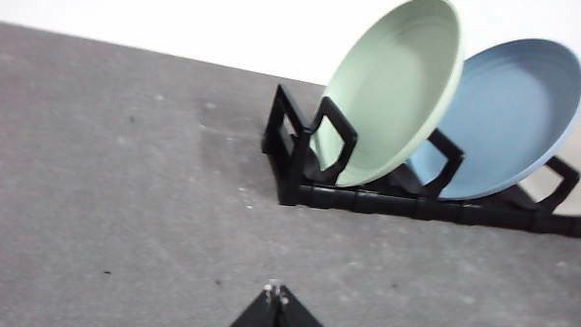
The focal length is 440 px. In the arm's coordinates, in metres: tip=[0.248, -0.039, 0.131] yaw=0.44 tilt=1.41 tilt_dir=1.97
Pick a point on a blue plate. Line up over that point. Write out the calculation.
Blue plate: at (503, 113)
Spot straight below the gripper: below the picture
Error right in the picture ≈ 0.253 m
Error up in the picture ≈ 0.369 m
Picture right, in the arm's axes = (cos(yaw), sin(yaw)) = (cos(0.44), sin(0.44)) = (0.905, 0.426)
Picture up, in the arm's axes = (-sin(yaw), cos(yaw)) = (-0.426, 0.905)
Move = error right · picture right + error up · picture up = 0.253 · (0.905, 0.426) + 0.369 · (-0.426, 0.905) = (0.072, 0.442) m
Goal = tip + move = (0.248, -0.039) + (0.072, 0.442) = (0.320, 0.403) m
Length of the move = √(0.072² + 0.442²) = 0.448 m
Lined up already (within 0.02 m)? 0.448 ≥ 0.02, so no
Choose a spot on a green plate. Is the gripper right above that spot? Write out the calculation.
Green plate: at (393, 88)
Spot straight below the gripper: below the picture
Error right in the picture ≈ 0.126 m
Error up in the picture ≈ 0.363 m
Picture right, in the arm's axes = (cos(yaw), sin(yaw)) = (cos(0.44), sin(0.44)) = (0.905, 0.426)
Picture up, in the arm's axes = (-sin(yaw), cos(yaw)) = (-0.426, 0.905)
Move = error right · picture right + error up · picture up = 0.126 · (0.905, 0.426) + 0.363 · (-0.426, 0.905) = (-0.041, 0.382) m
Goal = tip + move = (0.248, -0.039) + (-0.041, 0.382) = (0.207, 0.343) m
Length of the move = √((-0.041)² + 0.382²) = 0.384 m
Lined up (within 0.02 m)? 0.384 ≥ 0.02, so no
